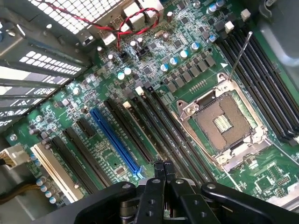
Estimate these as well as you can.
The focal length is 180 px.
1. Range to the point at (23, 184)? Give it in cm. No need to be exact. Tell me briefly.
22 cm, roughly.
2. The open socket @ (224, 121): more than 9 cm from the lens or not?
Yes.
3. Camera distance of the point at (79, 151)? Give it in cm. No need to be exact. Tell me briefly.
I'd say 22 cm.
4. How much distance lies between the point at (167, 136) and the point at (145, 95), point to point? Give it in cm. No need to be exact. Tell me briefly.
Around 6 cm, point to point.
